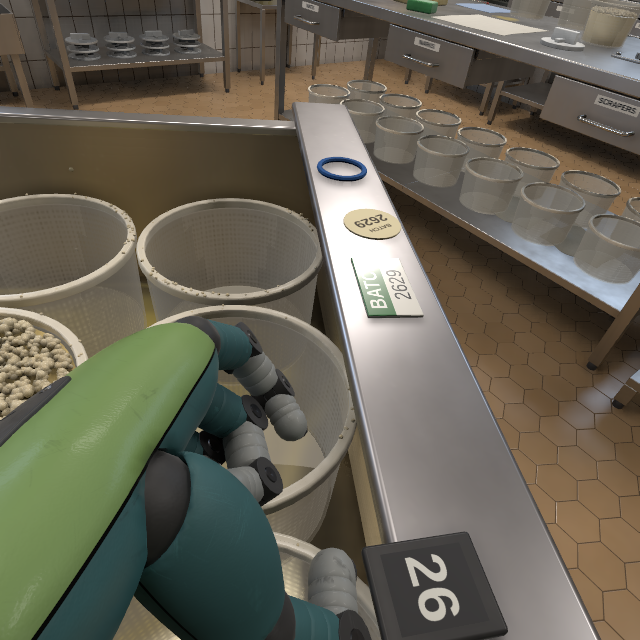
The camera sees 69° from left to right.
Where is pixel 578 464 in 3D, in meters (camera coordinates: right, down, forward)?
(0.734, 0.410, 1.317)

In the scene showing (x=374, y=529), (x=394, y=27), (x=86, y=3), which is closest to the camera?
(x=374, y=529)

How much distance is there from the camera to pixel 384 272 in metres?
0.354

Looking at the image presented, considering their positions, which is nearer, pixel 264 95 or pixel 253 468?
pixel 253 468

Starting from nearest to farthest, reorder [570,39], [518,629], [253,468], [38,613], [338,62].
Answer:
[38,613], [253,468], [518,629], [570,39], [338,62]

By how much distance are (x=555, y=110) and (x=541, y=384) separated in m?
0.852

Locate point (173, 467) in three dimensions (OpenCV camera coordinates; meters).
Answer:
(-0.030, 0.030, 0.094)

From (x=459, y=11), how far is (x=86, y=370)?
2.210 meters

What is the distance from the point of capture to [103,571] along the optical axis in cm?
7.2

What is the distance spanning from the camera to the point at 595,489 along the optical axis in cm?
126.2

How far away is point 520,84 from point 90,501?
14.906 feet

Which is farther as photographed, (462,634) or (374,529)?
(374,529)

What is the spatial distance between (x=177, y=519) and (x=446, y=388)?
8.36 inches

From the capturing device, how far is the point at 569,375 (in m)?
1.584

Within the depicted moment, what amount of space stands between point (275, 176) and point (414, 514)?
1.783 feet

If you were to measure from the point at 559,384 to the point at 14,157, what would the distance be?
158.3 centimetres

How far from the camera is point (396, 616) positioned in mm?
178

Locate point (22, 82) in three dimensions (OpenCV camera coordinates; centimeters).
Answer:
(-172.4, -137.7, 268.8)

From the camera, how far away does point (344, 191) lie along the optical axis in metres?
0.458

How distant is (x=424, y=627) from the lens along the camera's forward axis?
17.6 cm

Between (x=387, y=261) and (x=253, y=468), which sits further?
(x=387, y=261)

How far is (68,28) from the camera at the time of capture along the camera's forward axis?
3147 mm

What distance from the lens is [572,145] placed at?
3.368 metres
